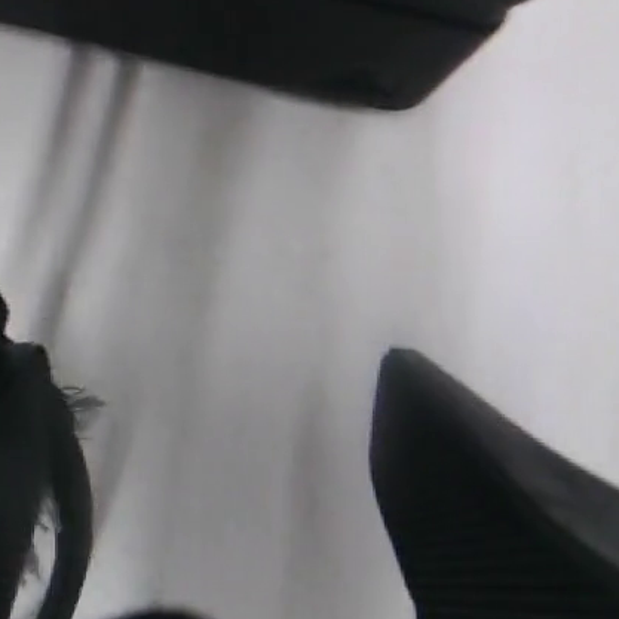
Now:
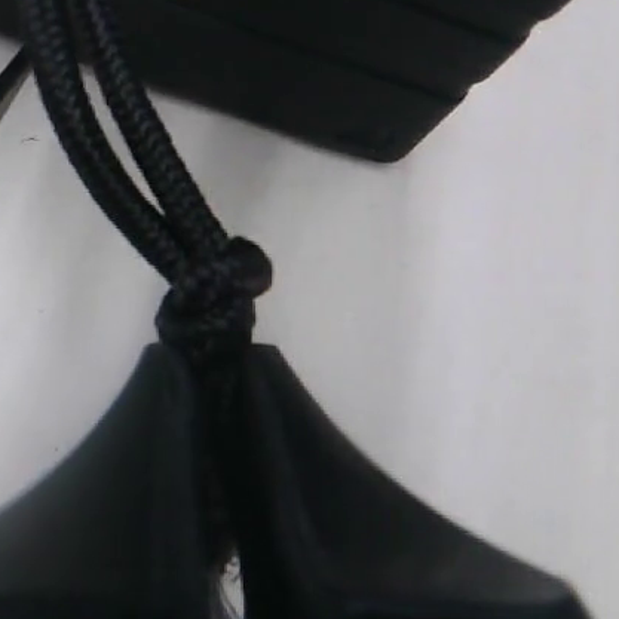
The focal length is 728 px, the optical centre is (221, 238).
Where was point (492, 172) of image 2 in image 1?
[546, 102]
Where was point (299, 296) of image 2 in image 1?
[294, 304]
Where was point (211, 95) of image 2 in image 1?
[151, 45]
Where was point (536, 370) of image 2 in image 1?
[618, 368]
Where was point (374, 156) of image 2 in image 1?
[382, 103]
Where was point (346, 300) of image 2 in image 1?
[358, 303]
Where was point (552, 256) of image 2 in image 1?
out of view
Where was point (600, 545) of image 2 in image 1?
out of view
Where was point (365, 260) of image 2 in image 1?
[380, 245]
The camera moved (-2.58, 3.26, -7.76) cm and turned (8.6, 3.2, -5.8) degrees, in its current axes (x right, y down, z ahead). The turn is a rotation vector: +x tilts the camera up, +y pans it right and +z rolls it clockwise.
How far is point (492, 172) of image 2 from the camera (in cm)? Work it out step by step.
Same point in image 1: (546, 102)
Lens distortion: small
Without the rotation = (546, 102) rotated by (-8.6, -3.2, 5.8) degrees = (501, 245)
Disparity in y = 245 − 172 = 73 px
Pixels from centre = 245 − 238 = 7 px
Depth = (focal length × move down − pixels from centre × move ahead) ÷ disparity = (728 × 3.26 − 7 × (-7.76)) ÷ 73 = (2373.28 − (-54.32)) ÷ 73 = 2427.6 ÷ 73 = 33.3 cm
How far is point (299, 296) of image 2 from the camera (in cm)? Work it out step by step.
Same point in image 1: (294, 304)
Lens distortion: small
Without the rotation = (294, 304) rotated by (-8.6, -3.2, 5.8) degrees = (242, 421)
Disparity in y = 421 − 296 = 125 px
Pixels from centre = 421 − 238 = 183 px
Depth = (focal length × move down − pixels from centre × move ahead) ÷ disparity = (728 × 3.26 − 183 × (-7.76)) ÷ 125 = (2373.28 − (-1420.08)) ÷ 125 = 3793.36 ÷ 125 = 30.3 cm
